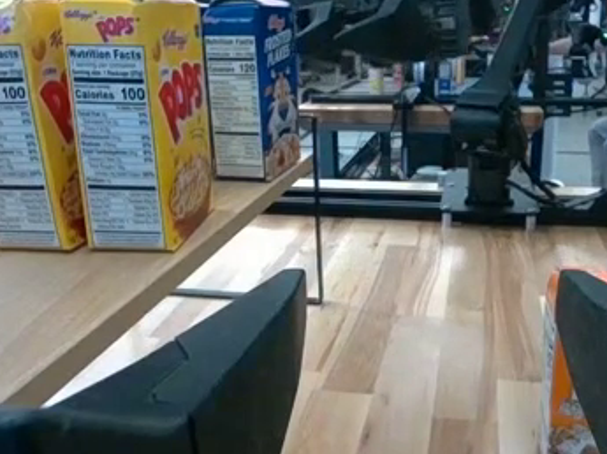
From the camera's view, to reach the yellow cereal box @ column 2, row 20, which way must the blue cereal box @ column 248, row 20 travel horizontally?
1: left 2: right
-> 1
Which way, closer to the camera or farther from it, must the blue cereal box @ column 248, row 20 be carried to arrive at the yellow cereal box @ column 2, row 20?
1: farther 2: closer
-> 2
